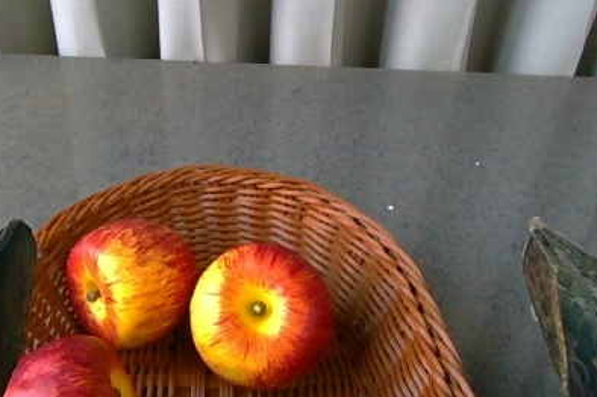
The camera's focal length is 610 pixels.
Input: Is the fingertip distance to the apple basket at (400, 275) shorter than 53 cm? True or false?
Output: True
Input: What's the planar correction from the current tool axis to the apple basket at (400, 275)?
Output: 8.8 cm to the right and 16.3 cm down
